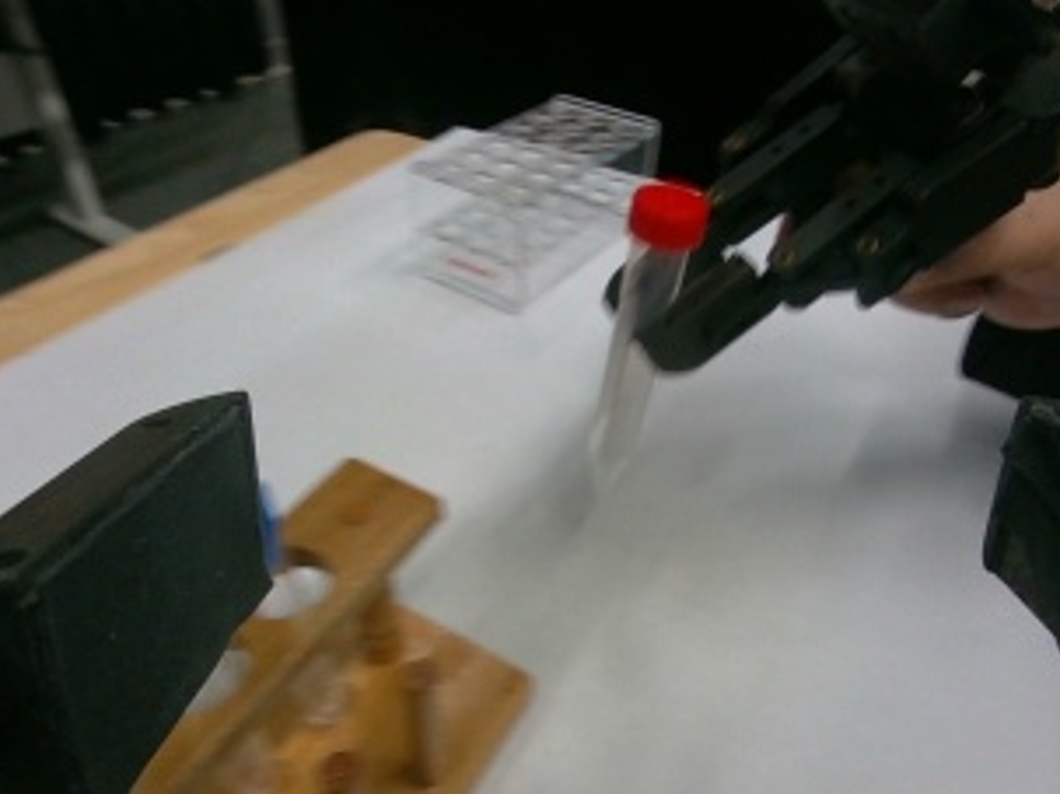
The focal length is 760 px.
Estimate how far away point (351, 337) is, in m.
0.427
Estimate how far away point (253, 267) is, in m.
0.479
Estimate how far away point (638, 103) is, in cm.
102.7
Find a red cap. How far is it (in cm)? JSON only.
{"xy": [669, 208], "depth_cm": 20.1}
